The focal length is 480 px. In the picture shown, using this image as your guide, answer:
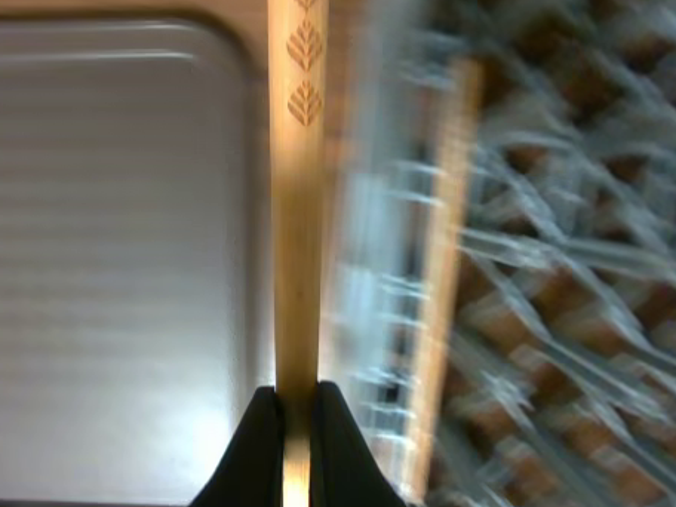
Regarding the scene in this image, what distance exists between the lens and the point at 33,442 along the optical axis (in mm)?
280

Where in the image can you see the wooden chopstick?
(298,251)

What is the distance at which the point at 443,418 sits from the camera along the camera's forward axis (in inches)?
11.33

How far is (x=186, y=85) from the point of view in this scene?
0.259 metres

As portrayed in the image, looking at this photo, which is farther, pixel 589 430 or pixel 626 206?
pixel 589 430

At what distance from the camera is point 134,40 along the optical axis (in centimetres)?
25.3

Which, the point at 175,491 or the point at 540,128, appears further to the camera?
the point at 175,491

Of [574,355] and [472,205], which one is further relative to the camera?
[574,355]

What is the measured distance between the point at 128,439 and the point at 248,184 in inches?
6.82

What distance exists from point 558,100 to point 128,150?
237 millimetres

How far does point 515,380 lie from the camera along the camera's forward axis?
0.291m

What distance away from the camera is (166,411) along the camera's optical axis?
0.283 meters

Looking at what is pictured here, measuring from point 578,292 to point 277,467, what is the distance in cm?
26.2

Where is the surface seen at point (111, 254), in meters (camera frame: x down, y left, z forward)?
(0.000, 0.132, 0.268)

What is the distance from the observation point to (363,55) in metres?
0.265

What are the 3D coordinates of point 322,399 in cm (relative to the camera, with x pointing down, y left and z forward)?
(2.5, 0.3, 8.4)

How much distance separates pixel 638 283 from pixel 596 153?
75mm

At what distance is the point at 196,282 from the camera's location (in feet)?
0.897
